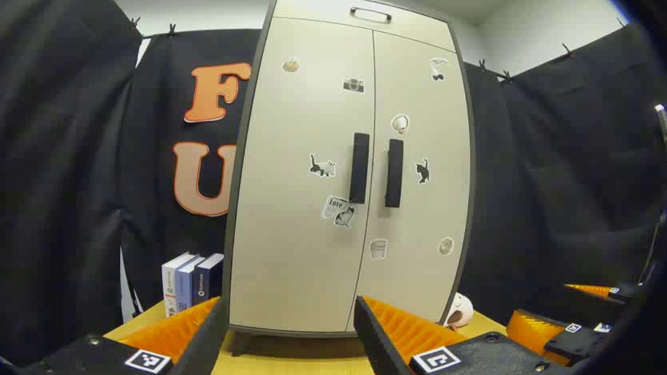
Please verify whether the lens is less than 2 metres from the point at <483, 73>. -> Yes.
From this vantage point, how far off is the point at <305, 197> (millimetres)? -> Roughly 501 millimetres.
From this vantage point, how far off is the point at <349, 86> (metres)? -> Roughly 0.527 metres.
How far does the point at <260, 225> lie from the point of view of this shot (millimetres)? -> Roughly 483 millimetres.
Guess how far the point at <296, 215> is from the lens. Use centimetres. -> Roughly 49.8 centimetres.
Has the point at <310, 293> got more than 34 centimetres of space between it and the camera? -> Yes.
